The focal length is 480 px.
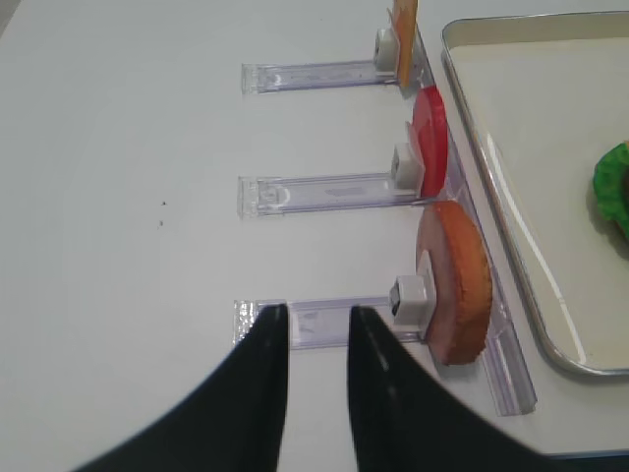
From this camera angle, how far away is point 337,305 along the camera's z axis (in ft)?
1.139

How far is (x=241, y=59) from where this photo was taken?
52.4 centimetres

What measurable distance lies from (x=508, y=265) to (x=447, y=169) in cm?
9.5

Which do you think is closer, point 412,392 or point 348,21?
point 412,392

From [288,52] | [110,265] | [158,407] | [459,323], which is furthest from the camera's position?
[288,52]

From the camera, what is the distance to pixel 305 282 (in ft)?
1.185

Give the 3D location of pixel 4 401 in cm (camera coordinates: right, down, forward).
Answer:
(-21.2, 12.8, 33.0)

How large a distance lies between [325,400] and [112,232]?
0.225 m

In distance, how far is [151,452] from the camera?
0.197 feet

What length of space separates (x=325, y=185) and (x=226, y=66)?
200mm

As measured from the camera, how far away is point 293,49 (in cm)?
52.9

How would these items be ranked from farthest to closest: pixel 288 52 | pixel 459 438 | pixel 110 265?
pixel 288 52 > pixel 110 265 > pixel 459 438

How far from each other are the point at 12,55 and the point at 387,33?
16.68 inches

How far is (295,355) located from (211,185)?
20.7cm

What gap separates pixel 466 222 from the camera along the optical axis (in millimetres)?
270

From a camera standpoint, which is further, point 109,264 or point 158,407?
point 109,264

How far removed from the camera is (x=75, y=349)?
34.7cm

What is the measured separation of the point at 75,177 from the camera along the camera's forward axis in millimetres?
442

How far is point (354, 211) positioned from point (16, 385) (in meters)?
0.274

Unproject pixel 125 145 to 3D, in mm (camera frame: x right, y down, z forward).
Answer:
(-181, -65, 461)

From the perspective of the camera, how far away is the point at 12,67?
54.1cm

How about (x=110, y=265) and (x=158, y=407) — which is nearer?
(x=158, y=407)

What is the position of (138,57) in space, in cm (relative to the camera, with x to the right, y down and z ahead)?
(-19.7, -17.3, 53.8)
